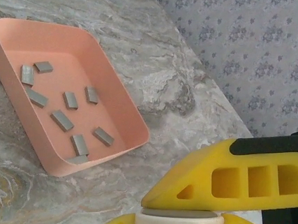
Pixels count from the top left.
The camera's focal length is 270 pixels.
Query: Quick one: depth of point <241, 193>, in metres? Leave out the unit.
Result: 0.091
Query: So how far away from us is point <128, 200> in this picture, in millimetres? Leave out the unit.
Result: 325
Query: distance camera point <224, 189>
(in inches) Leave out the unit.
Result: 3.8
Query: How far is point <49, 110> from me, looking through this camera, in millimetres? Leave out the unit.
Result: 328
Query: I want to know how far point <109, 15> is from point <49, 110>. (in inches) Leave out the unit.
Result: 10.9
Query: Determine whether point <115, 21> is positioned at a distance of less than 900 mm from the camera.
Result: Yes
